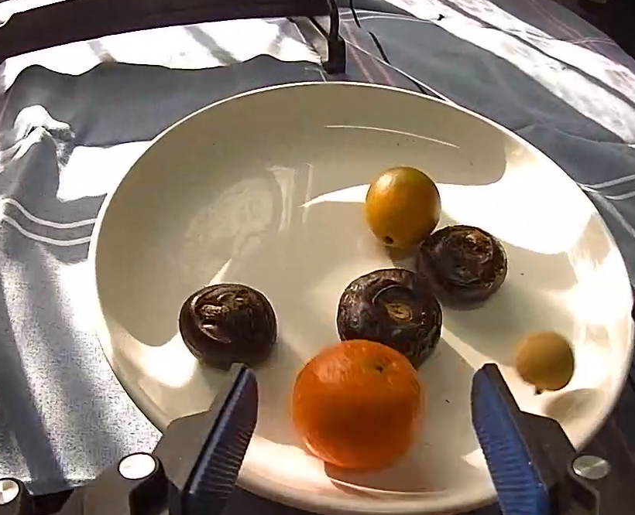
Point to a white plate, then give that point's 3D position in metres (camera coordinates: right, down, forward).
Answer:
(229, 184), at (-0.049, -0.040, 0.257)

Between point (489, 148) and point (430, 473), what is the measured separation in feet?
0.673

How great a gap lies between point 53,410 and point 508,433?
0.527 feet

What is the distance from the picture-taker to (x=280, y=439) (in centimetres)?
16.9

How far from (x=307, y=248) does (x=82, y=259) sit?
0.119m

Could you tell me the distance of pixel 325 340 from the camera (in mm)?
202

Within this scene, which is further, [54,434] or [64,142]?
[64,142]

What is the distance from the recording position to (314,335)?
0.204 m

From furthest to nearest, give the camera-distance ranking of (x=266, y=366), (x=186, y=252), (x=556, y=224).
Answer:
(x=556, y=224), (x=186, y=252), (x=266, y=366)

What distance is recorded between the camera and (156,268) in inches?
8.30

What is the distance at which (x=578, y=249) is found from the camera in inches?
9.10

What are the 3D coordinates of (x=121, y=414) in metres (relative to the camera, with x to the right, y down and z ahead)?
(-0.080, 0.063, 0.174)

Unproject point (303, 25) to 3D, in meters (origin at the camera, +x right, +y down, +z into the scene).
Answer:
(-0.019, -0.246, 0.464)

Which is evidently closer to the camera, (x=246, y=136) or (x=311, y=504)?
(x=311, y=504)

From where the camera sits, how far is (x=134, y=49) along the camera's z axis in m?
0.395

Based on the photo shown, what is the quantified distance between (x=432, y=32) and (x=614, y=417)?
17.39 inches

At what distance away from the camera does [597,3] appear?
1045 mm

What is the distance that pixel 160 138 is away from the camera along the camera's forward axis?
0.793 feet
